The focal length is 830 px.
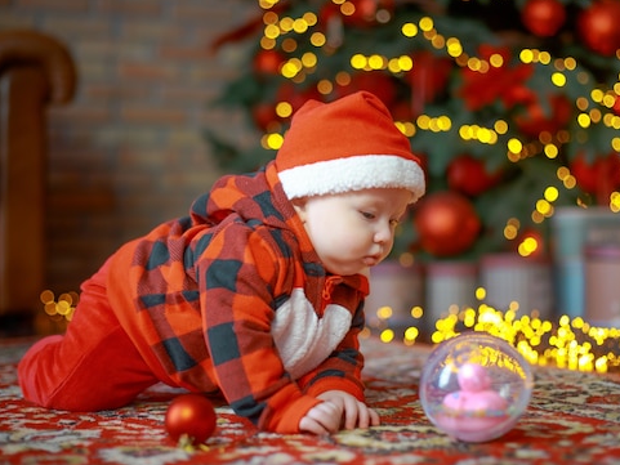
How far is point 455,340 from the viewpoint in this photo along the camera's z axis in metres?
0.92

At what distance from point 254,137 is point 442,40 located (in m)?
1.08

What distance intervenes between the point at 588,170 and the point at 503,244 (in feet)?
1.08

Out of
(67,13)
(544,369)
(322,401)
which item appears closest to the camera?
(322,401)

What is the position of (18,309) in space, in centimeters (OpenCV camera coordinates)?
(-80, 21, 230)

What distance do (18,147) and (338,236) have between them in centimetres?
159

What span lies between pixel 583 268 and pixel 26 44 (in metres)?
1.70

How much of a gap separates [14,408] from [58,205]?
2138 millimetres

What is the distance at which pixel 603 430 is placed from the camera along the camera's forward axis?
3.08ft

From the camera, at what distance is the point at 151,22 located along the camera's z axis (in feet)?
10.7

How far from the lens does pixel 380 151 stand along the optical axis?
3.32 feet

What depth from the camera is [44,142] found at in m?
2.40

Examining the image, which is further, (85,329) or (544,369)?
(544,369)

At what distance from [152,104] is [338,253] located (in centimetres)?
241

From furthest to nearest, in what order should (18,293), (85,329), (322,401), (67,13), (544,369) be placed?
(67,13) > (18,293) > (544,369) > (85,329) > (322,401)

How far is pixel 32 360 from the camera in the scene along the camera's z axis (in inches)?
48.0

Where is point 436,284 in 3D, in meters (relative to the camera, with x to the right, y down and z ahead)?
(0.37, 0.15, 2.42)

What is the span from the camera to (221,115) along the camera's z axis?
3.34 meters

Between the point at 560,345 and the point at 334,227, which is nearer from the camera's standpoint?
the point at 334,227

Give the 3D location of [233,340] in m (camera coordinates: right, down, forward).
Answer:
(-0.09, 0.12, 0.96)

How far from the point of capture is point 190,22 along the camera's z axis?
330cm

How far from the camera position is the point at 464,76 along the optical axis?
7.88 ft
